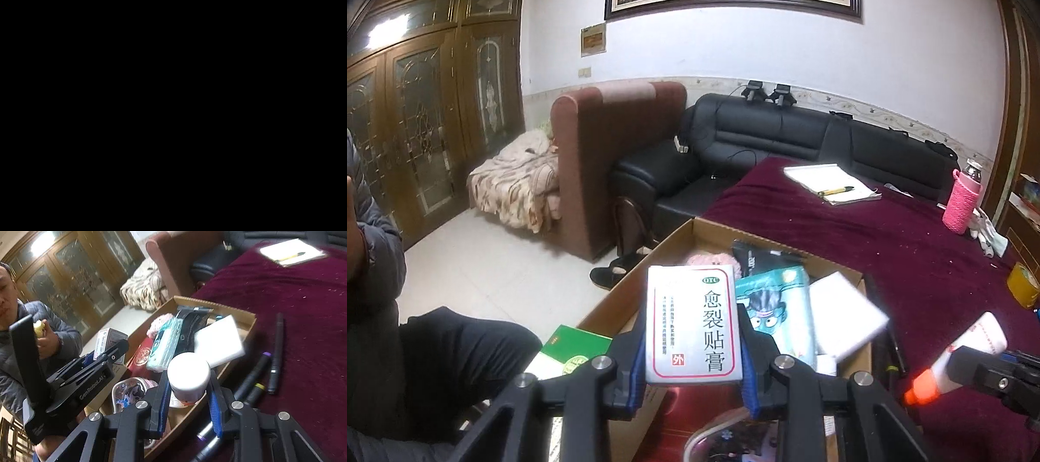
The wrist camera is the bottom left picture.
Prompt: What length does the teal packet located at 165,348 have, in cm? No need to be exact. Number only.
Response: 8

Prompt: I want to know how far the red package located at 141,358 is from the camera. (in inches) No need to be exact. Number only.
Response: 10

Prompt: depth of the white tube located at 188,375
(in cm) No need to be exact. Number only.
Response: 10

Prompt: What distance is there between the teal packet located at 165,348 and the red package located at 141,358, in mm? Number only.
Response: 76

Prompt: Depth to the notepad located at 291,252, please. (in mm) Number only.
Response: 369

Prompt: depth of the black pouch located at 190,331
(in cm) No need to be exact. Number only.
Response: 24

